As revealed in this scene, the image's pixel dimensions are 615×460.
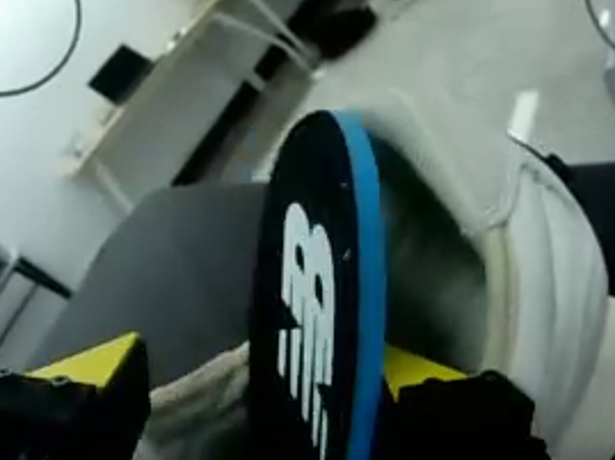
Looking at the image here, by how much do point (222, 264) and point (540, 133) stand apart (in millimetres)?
1166

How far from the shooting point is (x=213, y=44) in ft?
9.967

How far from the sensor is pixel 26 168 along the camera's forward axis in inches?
96.58

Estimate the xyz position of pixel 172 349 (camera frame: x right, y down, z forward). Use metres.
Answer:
(-0.102, 0.095, 0.359)

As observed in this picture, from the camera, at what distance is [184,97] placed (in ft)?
9.754

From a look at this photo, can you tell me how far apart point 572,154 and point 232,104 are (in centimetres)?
246.8

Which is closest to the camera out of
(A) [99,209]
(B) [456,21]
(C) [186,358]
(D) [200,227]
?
(C) [186,358]

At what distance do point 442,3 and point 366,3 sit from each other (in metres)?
0.778

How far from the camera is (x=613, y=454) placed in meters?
0.113

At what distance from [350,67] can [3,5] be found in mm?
2147

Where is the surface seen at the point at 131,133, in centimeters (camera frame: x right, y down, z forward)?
(-108.7, -58.1, 280.6)

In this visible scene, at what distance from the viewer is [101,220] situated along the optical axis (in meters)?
2.744

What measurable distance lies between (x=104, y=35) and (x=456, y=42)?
210.4 cm

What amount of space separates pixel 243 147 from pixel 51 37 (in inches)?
54.73

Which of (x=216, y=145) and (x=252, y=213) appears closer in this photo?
(x=252, y=213)

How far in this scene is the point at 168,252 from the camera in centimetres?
49.7

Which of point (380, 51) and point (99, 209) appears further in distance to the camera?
point (99, 209)

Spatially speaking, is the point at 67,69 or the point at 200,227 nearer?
the point at 200,227

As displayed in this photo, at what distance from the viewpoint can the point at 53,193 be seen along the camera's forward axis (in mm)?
2558

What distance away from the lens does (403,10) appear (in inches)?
94.32

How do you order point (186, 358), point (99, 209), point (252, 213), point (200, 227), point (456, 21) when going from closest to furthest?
point (186, 358), point (252, 213), point (200, 227), point (456, 21), point (99, 209)

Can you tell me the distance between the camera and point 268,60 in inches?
128.77

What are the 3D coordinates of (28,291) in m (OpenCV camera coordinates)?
(-1.647, 0.422, 2.542)
